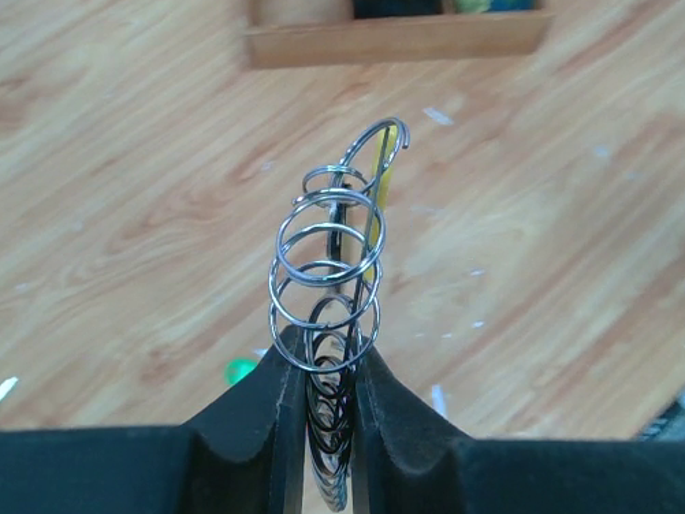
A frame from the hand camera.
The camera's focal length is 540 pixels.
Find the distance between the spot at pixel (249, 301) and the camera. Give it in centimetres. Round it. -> 42 centimetres.
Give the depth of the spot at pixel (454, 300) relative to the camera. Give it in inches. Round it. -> 17 inches.
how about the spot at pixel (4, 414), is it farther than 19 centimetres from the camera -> Yes.
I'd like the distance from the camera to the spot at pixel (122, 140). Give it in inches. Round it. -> 18 inches.
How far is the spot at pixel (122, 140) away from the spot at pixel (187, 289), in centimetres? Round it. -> 15 centimetres.
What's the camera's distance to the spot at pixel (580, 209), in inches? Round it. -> 18 inches.
